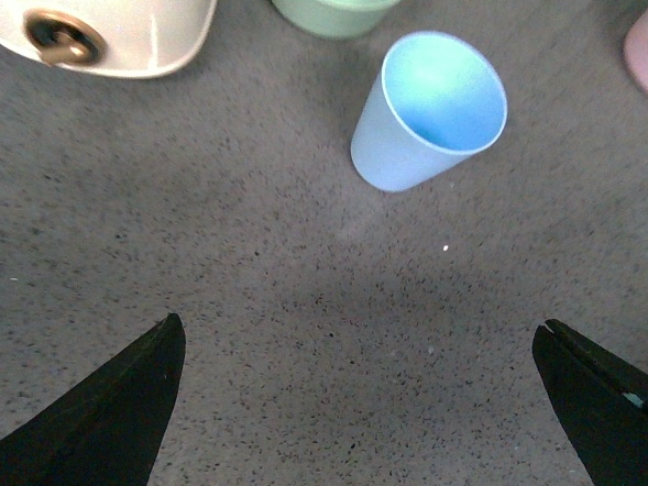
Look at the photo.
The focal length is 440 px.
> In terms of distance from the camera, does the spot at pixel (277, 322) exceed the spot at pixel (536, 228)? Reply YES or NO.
NO
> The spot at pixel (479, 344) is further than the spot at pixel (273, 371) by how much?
about 4.1 centimetres
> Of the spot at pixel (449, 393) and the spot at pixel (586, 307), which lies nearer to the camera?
the spot at pixel (449, 393)
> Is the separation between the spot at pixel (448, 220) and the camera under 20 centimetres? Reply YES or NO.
NO
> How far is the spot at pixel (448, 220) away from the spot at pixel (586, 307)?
about 12.3 centimetres
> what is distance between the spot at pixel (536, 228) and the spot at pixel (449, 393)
about 14.6 centimetres
